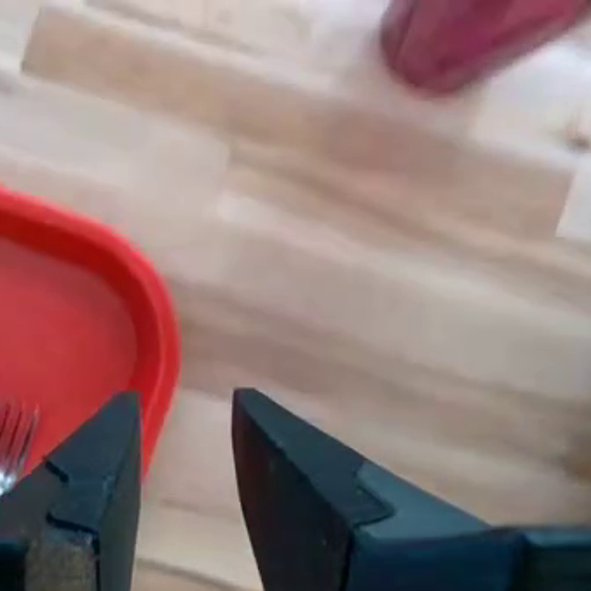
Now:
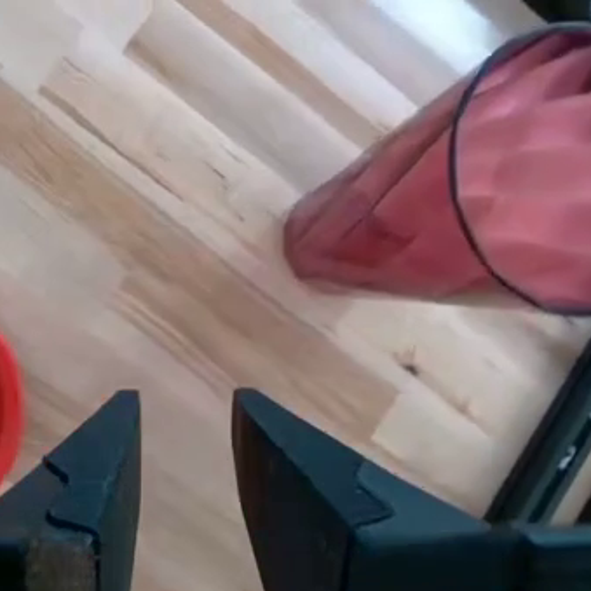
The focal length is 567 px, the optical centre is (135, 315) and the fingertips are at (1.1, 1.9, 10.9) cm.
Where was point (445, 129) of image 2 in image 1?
out of view
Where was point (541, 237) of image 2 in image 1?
out of view
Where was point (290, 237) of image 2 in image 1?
[390, 46]
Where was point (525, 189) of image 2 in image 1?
out of view
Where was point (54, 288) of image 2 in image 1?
[162, 186]
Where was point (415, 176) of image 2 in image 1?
out of view
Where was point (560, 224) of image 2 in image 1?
out of view
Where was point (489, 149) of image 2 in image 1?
out of view
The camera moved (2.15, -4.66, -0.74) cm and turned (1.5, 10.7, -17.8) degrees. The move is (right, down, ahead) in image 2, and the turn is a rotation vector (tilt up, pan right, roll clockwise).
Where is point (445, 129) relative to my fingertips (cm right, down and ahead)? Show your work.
In image 1: out of view, so can't triangulate
Depth by eye ≈ 17.0 cm
Right of the camera = (x - centre x) · depth / focal length = (445 - 135) · 17.0 / 567 = 9.3 cm
Down from the camera = (y - centre y) · depth / focal length = (129 - 315) · 17.0 / 567 = -5.6 cm
From the fingertips = (right, down, depth) - fingertips = (9.3, -5.6, 17.0) - (1.1, 1.9, 10.9) = (8.2, -7.5, 6.1) cm
Between the fingers? no
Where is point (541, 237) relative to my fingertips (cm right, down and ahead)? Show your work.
In image 1: out of view, so can't triangulate
Depth by eye ≈ 21.9 cm
Right of the camera ≈ 15.9 cm
Down from the camera ≈ -3.0 cm
From the fingertips = (right, down, depth) - fingertips = (15.9, -3.0, 21.9) - (1.1, 1.9, 10.9) = (14.8, -4.9, 11.0) cm
Between the fingers? no
